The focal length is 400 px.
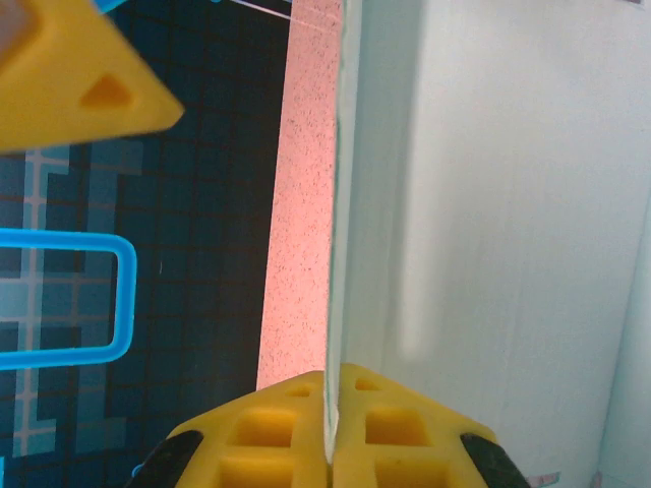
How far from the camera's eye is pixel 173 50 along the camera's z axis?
399 millimetres

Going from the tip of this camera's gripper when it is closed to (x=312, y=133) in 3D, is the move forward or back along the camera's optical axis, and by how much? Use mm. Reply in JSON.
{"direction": "forward", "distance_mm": 284}

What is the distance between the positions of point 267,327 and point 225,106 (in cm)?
25.2

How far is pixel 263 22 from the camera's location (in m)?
0.43

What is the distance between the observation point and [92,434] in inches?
16.06

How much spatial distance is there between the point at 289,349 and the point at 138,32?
1.137ft

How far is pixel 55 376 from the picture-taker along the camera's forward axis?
15.24 inches

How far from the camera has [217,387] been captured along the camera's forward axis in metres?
0.46

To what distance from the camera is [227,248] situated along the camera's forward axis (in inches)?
17.59

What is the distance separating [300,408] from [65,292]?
40.0 cm

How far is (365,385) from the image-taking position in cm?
8.0

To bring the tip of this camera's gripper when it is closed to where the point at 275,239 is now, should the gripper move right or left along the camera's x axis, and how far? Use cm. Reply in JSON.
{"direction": "left", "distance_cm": 5.8}

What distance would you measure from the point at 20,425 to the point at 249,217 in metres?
0.30

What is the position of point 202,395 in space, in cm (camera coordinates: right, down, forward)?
(-14.1, 17.6, 45.5)

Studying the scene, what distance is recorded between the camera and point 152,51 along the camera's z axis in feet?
1.28

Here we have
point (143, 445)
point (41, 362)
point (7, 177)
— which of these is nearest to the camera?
point (7, 177)

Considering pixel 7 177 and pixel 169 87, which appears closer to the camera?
pixel 7 177

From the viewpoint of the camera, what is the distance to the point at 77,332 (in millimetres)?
391

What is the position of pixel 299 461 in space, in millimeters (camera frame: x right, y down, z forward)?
(-4, 31, 56)

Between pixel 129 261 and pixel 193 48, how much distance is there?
0.755ft

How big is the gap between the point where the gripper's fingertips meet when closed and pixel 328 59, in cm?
33.1

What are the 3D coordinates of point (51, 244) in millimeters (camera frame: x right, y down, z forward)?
(-261, 1, 373)

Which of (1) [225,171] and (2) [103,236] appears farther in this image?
(1) [225,171]

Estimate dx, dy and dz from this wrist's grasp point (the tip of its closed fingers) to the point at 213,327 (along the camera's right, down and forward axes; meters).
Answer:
(-0.129, 0.062, 0.358)

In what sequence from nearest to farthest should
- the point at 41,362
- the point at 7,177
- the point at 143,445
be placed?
the point at 7,177 < the point at 41,362 < the point at 143,445

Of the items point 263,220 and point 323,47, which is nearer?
point 323,47

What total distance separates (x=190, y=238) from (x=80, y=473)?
26.8cm
